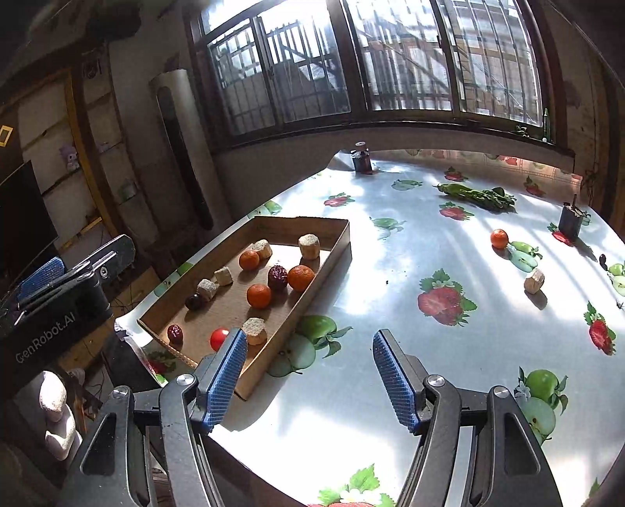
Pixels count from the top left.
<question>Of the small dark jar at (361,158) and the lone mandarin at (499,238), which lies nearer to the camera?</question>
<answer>The lone mandarin</answer>
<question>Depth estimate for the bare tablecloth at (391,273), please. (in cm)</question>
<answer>31.2 cm</answer>
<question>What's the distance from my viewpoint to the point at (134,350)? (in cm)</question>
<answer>24.2 cm</answer>
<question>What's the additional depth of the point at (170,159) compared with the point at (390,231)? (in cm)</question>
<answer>122.9 cm</answer>
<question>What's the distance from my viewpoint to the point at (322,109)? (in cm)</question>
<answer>145.6 cm</answer>
